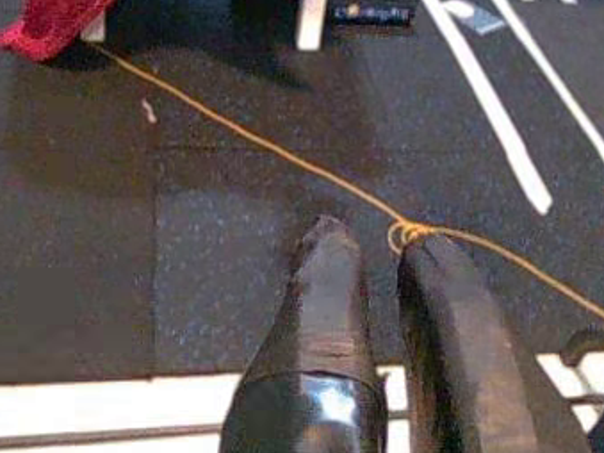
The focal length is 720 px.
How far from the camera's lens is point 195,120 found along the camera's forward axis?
1.282 metres

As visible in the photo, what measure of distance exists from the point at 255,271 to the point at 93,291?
0.229m

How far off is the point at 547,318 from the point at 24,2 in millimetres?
1186

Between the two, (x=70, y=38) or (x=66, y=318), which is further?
(x=70, y=38)

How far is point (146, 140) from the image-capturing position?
4.027 ft

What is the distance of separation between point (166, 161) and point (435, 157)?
478mm

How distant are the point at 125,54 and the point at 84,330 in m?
0.637

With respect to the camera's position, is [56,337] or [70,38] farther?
[70,38]

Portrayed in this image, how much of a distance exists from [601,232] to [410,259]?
1.239 m

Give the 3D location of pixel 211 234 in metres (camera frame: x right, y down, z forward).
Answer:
(-0.138, 0.011, 1.104)

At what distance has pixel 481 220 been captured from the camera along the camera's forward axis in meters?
1.208

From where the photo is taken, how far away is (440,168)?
4.205ft

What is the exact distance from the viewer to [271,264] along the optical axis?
1.079m

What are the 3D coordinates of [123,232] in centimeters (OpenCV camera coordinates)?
(-26.6, 0.8, 108.3)

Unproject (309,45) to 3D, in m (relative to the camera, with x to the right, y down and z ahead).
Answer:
(0.015, -0.377, 1.482)

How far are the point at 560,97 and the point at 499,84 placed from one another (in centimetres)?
13.0

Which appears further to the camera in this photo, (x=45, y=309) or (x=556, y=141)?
(x=556, y=141)

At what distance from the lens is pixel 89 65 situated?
1.350 meters

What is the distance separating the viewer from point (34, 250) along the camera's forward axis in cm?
103.8

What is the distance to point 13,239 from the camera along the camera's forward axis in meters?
1.044

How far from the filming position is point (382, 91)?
1.418 m
